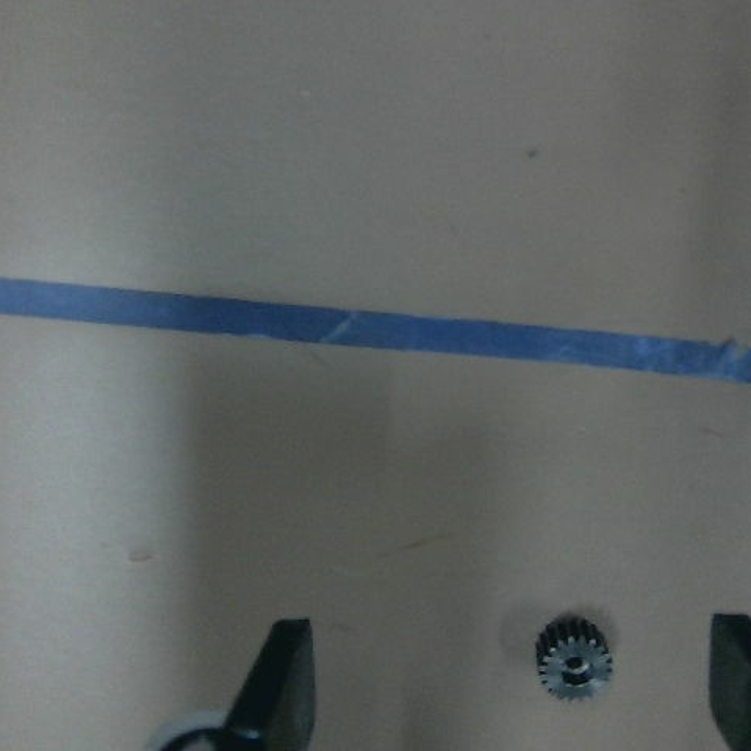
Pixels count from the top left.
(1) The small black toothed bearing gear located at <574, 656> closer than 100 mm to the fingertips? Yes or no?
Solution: Yes.
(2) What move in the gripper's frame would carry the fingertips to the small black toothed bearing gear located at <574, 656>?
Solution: Right: 23 mm, then down: 30 mm, then forward: 49 mm.
